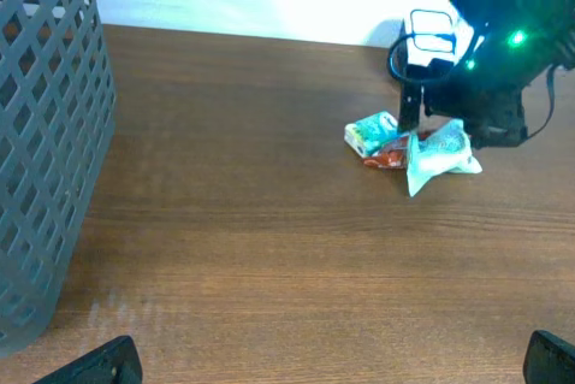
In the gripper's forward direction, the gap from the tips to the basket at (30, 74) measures 22.3 centimeters.
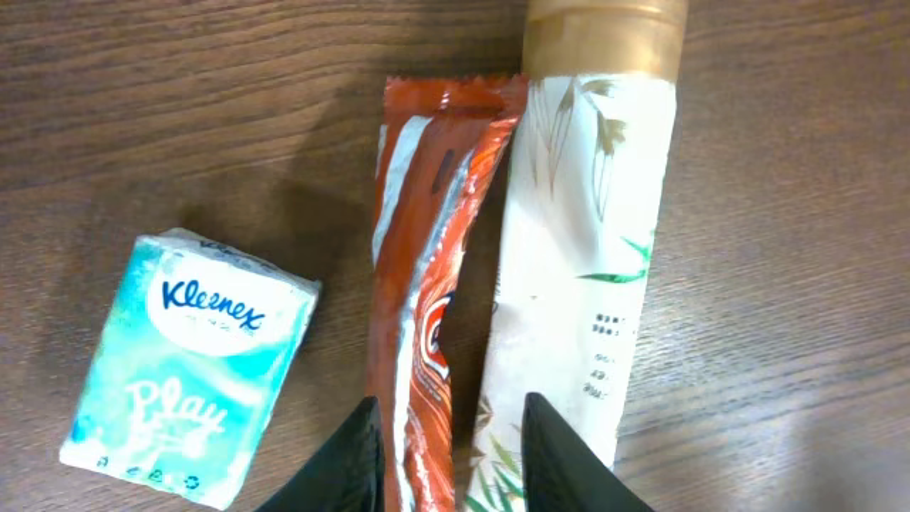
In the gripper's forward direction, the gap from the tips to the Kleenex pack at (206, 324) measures 4.3 centimeters.
